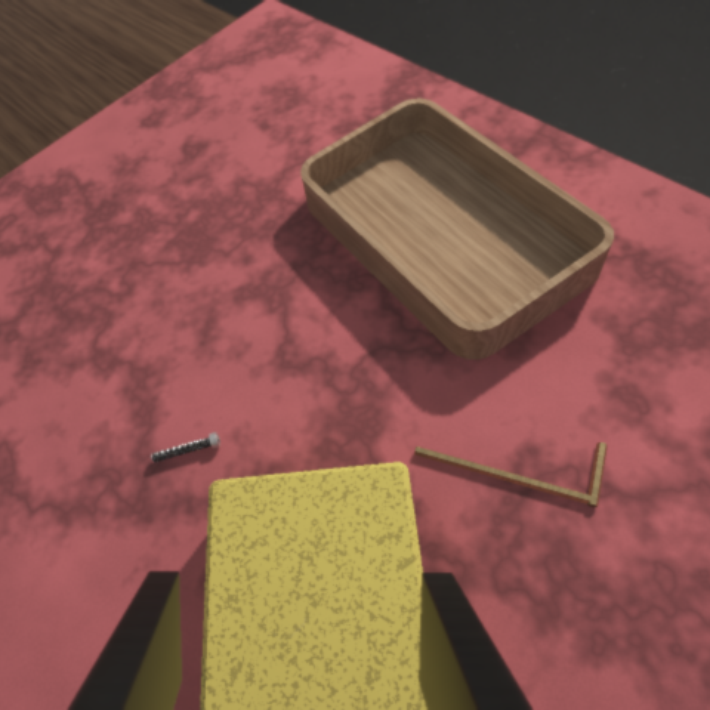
**Sideways distance, fingertips to the tray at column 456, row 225? A rough figure will do.**
right by 3 inches

**Sideways distance, fingertips to the hex key? A rough figure will do.**
right by 3 inches

**Sideways distance, fingertips to the point at column 564, row 515? A rough figure will do.**
right by 3 inches

**Sideways distance, fingertips to the point at column 222, row 574? A rough figure will do.**
left by 1 inch

**Relative to where the hand is now, is the bolt left or right?**
left

**How far does the camera sit from the tray? A rough figure will do.**
11 inches

**Moving forward 12 inches along where it's aimed, does the hand stay short of the bolt? Reply YES or NO.**
NO

